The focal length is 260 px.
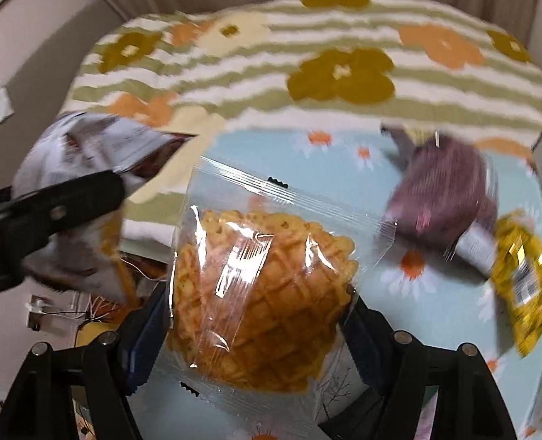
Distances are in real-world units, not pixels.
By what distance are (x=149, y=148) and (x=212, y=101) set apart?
1.826 ft

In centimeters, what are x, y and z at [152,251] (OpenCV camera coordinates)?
(-31.5, 8.3, 62.4)

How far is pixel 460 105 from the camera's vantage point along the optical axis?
429mm

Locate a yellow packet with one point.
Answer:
[525,285]

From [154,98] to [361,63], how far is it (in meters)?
0.617

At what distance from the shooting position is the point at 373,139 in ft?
0.792

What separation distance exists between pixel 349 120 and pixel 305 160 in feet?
0.964

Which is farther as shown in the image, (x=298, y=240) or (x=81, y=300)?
(x=81, y=300)

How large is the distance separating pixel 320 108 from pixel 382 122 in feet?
0.439

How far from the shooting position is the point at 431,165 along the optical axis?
140 mm

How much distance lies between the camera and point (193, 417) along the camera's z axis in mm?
166

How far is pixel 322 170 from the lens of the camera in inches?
9.31

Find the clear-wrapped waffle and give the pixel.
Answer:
[260, 292]

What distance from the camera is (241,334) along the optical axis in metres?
0.098

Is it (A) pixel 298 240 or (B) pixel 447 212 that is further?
(B) pixel 447 212

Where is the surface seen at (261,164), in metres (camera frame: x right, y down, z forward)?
(-0.010, -0.057, 0.256)

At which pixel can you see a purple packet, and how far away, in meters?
(447, 193), 0.134 meters

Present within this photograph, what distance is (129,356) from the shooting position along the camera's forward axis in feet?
0.209

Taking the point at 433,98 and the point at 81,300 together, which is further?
the point at 81,300

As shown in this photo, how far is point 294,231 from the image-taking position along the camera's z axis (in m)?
0.111
